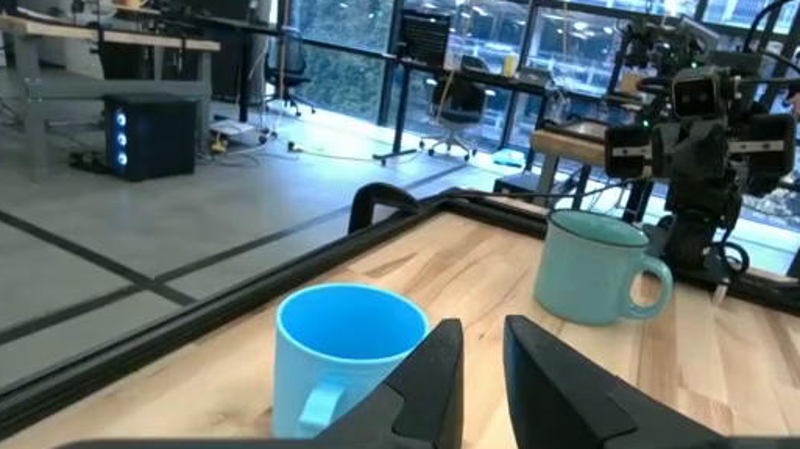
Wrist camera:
(1) Determine the physical width of the teal-green mug near column 593, row 262. (in inches)
Solution: 5.5 inches
(2) Depth-wise, the blue mug near column 351, row 326 or the teal-green mug near column 593, row 262: which comes first?
Solution: the blue mug
